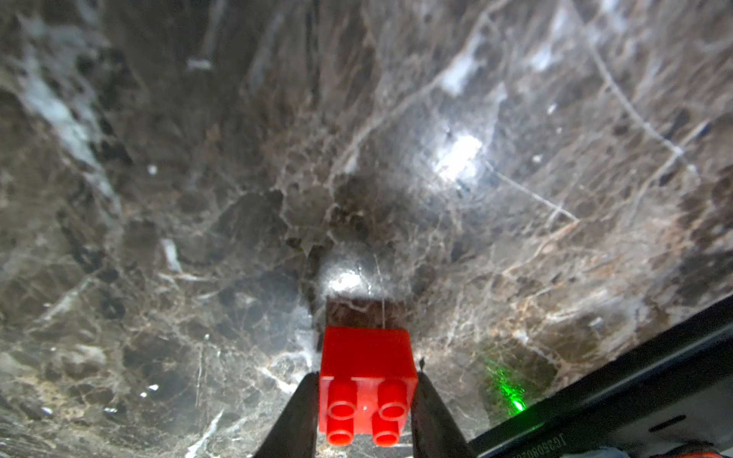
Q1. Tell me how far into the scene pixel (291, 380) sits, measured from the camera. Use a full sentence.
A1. From the lens, pixel (291, 380) is about 11.4 cm away.

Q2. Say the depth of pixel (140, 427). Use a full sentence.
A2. The distance between the lens and pixel (140, 427) is 12.8 cm.

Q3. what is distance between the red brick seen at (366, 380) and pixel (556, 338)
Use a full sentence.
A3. Pixel (556, 338) lies at a distance from the red brick seen at (366, 380) of about 8.4 cm.

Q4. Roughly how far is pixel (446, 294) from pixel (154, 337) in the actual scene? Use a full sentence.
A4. The distance of pixel (446, 294) from pixel (154, 337) is about 11.2 cm.

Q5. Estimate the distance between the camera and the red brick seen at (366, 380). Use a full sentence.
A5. The red brick seen at (366, 380) is at a depth of 8.1 cm.

